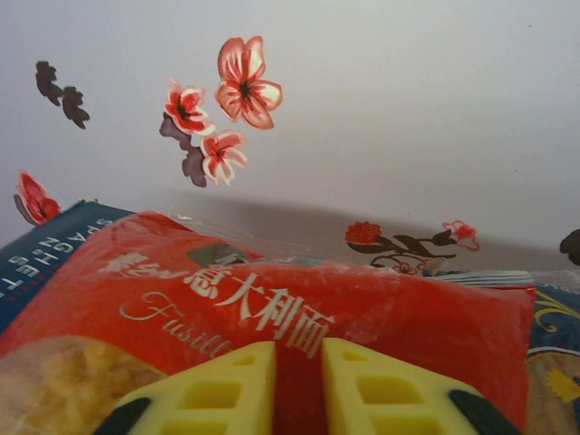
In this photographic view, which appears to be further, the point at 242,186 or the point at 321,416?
the point at 242,186

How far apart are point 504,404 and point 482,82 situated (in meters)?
0.194

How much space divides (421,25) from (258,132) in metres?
0.142

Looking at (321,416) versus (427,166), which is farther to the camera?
(427,166)

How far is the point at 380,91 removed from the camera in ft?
0.800

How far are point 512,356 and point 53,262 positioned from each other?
181mm

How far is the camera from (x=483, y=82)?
21.9 centimetres

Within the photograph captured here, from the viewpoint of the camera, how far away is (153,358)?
9.2 centimetres

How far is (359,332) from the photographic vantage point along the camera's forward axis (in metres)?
0.100

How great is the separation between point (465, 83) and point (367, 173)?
0.091m

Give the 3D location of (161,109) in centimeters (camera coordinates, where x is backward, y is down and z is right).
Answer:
(-31.4, -9.7, -11.7)

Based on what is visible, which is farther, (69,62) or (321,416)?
(69,62)

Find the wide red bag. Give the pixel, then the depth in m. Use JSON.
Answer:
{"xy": [273, 300], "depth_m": 0.102}

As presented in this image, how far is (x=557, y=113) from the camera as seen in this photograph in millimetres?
214

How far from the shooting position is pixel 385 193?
284 mm

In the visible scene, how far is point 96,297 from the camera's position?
10.5cm

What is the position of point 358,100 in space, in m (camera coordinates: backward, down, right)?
(-0.252, -0.084, 0.047)

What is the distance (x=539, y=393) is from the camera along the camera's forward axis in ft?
0.354
